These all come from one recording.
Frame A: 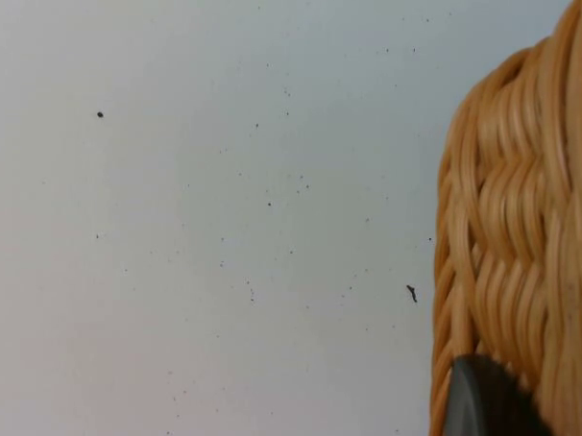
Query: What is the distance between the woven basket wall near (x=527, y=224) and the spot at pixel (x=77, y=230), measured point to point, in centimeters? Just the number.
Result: 19.7
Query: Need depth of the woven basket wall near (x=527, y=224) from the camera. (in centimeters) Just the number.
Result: 9.3
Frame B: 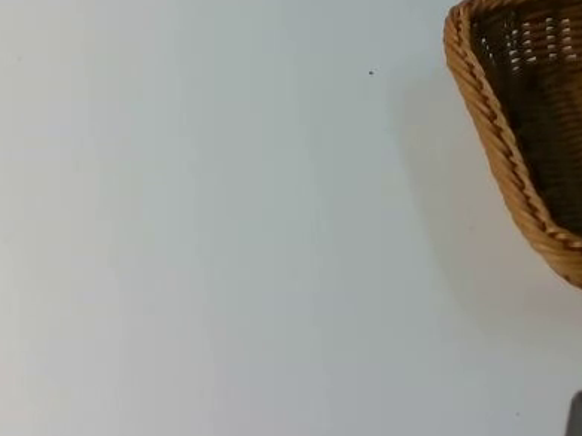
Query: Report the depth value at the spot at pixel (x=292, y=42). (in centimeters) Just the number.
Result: 60.9
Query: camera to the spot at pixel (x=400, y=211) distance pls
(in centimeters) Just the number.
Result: 50.7
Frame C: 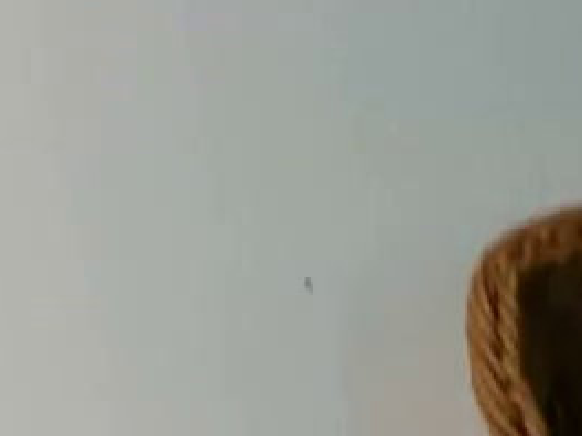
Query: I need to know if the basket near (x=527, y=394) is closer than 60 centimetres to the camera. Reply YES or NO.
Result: YES.
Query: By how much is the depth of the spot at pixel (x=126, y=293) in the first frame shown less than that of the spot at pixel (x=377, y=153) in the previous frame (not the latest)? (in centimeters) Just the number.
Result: 28.7
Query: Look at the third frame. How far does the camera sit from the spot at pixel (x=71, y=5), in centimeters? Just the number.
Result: 50.2
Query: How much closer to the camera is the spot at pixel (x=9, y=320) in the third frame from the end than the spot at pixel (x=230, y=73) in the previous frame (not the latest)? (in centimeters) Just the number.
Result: 36.7
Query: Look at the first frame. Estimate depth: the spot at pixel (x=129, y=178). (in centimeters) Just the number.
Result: 25.8
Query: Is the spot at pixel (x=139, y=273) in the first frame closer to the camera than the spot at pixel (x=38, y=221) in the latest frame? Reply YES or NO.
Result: YES.
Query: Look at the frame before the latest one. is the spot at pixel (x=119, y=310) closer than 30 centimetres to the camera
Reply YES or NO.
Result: NO.
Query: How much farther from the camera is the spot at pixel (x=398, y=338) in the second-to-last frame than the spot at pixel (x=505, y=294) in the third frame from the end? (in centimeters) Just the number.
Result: 35.9
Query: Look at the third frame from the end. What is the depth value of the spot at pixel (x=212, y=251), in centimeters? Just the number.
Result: 25.5
